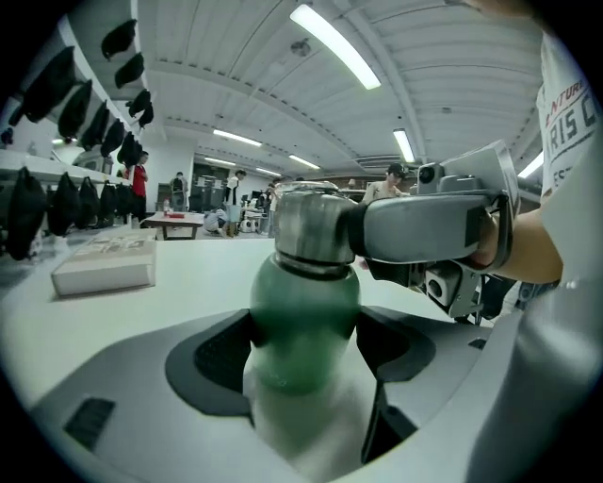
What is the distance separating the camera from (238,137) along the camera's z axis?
2.776 meters

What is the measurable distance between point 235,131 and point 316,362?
15.364 feet

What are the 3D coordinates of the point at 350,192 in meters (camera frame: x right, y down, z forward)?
(1.550, -1.542, 4.399)

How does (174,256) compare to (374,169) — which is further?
(374,169)

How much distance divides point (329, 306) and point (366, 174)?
16.755ft

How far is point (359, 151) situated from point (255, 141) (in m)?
2.784

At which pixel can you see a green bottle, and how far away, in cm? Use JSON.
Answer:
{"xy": [304, 317], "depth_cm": 7.6}

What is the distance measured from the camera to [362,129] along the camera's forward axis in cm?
244.6

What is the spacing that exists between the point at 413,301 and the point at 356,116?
3157 mm

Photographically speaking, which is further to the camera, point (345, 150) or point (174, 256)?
point (345, 150)

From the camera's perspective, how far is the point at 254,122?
268.1 centimetres

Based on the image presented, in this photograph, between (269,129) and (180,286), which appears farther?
(269,129)

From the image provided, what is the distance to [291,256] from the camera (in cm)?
7.9

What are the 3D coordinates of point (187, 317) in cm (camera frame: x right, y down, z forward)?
(-13.6, 9.2, 12.9)

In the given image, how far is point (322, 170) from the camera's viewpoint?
4863 mm

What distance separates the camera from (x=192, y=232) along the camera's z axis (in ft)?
4.592

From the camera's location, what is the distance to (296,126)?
9.187 feet

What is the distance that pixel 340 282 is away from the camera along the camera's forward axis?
80 millimetres
